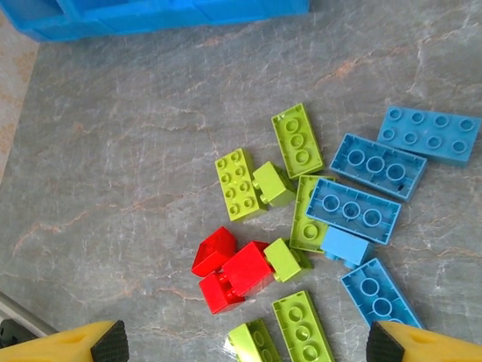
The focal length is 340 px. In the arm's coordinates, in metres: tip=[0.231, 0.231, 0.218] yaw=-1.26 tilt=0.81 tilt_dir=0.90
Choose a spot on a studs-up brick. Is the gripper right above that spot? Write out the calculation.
Studs-up brick: pixel (443, 136)
Going straight down, the gripper lands at: (372, 298)
Error right in the picture ≈ 0.056 m
Error up in the picture ≈ 0.113 m
Picture right, in the arm's axes = (cos(yaw), sin(yaw)) = (cos(-1.26), sin(-1.26)) = (0.306, -0.952)
Picture up, in the arm's axes = (-sin(yaw), cos(yaw)) = (0.952, 0.306)
Move = error right * picture right + error up * picture up = 0.056 * (0.306, -0.952) + 0.113 * (0.952, 0.306) = (0.125, -0.019) m
Target = tip + move = (0.231, 0.231) + (0.125, -0.019) = (0.356, 0.212) m
Distance to move = sqrt(0.125^2 + (-0.019)^2) = 0.126 m
Lined up (within 0.02 m)? 0.126 >= 0.02, so no
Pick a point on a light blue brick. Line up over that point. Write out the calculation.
Light blue brick: pixel (390, 170)
Going straight down, the gripper lands at: (372, 298)
Error right in the picture ≈ 0.019 m
Error up in the picture ≈ 0.095 m
Picture right, in the arm's axes = (cos(yaw), sin(yaw)) = (cos(-1.26), sin(-1.26)) = (0.306, -0.952)
Picture up, in the arm's axes = (-sin(yaw), cos(yaw)) = (0.952, 0.306)
Move = error right * picture right + error up * picture up = 0.019 * (0.306, -0.952) + 0.095 * (0.952, 0.306) = (0.096, 0.011) m
Target = tip + move = (0.231, 0.231) + (0.096, 0.011) = (0.327, 0.242) m
Distance to move = sqrt(0.096^2 + 0.011^2) = 0.097 m
Lined up before moving (within 0.02 m)? 0.097 >= 0.02, so no
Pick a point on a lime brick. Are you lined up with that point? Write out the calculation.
Lime brick: pixel (234, 166)
Going straight down, the gripper lands at: (372, 298)
Error right in the picture ≈ -0.118 m
Error up in the picture ≈ 0.118 m
Picture right, in the arm's axes = (cos(yaw), sin(yaw)) = (cos(-1.26), sin(-1.26)) = (0.306, -0.952)
Picture up, in the arm's axes = (-sin(yaw), cos(yaw)) = (0.952, 0.306)
Move = error right * picture right + error up * picture up = -0.118 * (0.306, -0.952) + 0.118 * (0.952, 0.306) = (0.076, 0.148) m
Target = tip + move = (0.231, 0.231) + (0.076, 0.148) = (0.307, 0.379) m
Distance to move = sqrt(0.076^2 + 0.148^2) = 0.166 m
Lined up (within 0.02 m)? 0.166 >= 0.02, so no
